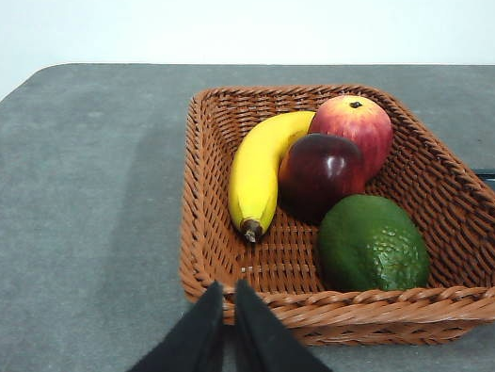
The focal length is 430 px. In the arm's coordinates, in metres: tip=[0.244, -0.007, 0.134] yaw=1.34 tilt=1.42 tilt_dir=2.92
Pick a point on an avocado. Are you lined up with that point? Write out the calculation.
Avocado: at (372, 243)
Going straight down, the gripper lands: below the image
Gap right in the image ~ 0.076 m
Gap up in the image ~ 0.097 m
Image right, in the arm's axes = (cos(yaw), sin(yaw)) = (cos(1.34), sin(1.34)) = (0.229, 0.973)
Image up, in the arm's axes = (-sin(yaw), cos(yaw)) = (-0.973, 0.229)
Move = gap right * image right + gap up * image up = 0.076 * (0.229, 0.973) + 0.097 * (-0.973, 0.229) = (-0.077, 0.096) m
Target = tip + move = (0.244, -0.007) + (-0.077, 0.096) = (0.167, 0.089) m
Length of the move = sqrt((-0.077)**2 + 0.096**2) = 0.123 m
Lined up (within 0.02 m)? 0.123 >= 0.02, so no
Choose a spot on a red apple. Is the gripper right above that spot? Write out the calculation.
Red apple: at (354, 126)
Going straight down, the gripper lands: below the image
Gap right in the image ~ 0.096 m
Gap up in the image ~ 0.225 m
Image right, in the arm's axes = (cos(yaw), sin(yaw)) = (cos(1.34), sin(1.34)) = (0.229, 0.973)
Image up, in the arm's axes = (-sin(yaw), cos(yaw)) = (-0.973, 0.229)
Move = gap right * image right + gap up * image up = 0.096 * (0.229, 0.973) + 0.225 * (-0.973, 0.229) = (-0.197, 0.145) m
Target = tip + move = (0.244, -0.007) + (-0.197, 0.145) = (0.047, 0.138) m
Length of the move = sqrt((-0.197)**2 + 0.145**2) = 0.245 m
Lined up (within 0.02 m)? 0.245 >= 0.02, so no
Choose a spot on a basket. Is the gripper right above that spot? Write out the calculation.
Basket: at (204, 200)
Going straight down, the gripper lands: below the image
Gap right in the image ~ -0.017 m
Gap up in the image ~ 0.133 m
Image right, in the arm's axes = (cos(yaw), sin(yaw)) = (cos(1.34), sin(1.34)) = (0.229, 0.973)
Image up, in the arm's axes = (-sin(yaw), cos(yaw)) = (-0.973, 0.229)
Move = gap right * image right + gap up * image up = -0.017 * (0.229, 0.973) + 0.133 * (-0.973, 0.229) = (-0.133, 0.014) m
Target = tip + move = (0.244, -0.007) + (-0.133, 0.014) = (0.111, 0.007) m
Length of the move = sqrt((-0.133)**2 + 0.014**2) = 0.134 m
Lined up (within 0.02 m)? 0.134 >= 0.02, so no
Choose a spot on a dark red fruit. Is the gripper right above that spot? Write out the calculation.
Dark red fruit: at (320, 174)
Going straight down, the gripper lands: below the image
Gap right in the image ~ 0.062 m
Gap up in the image ~ 0.175 m
Image right, in the arm's axes = (cos(yaw), sin(yaw)) = (cos(1.34), sin(1.34)) = (0.229, 0.973)
Image up, in the arm's axes = (-sin(yaw), cos(yaw)) = (-0.973, 0.229)
Move = gap right * image right + gap up * image up = 0.062 * (0.229, 0.973) + 0.175 * (-0.973, 0.229) = (-0.156, 0.100) m
Target = tip + move = (0.244, -0.007) + (-0.156, 0.100) = (0.088, 0.093) m
Length of the move = sqrt((-0.156)**2 + 0.100**2) = 0.185 m
Lined up (within 0.02 m)? 0.185 >= 0.02, so no
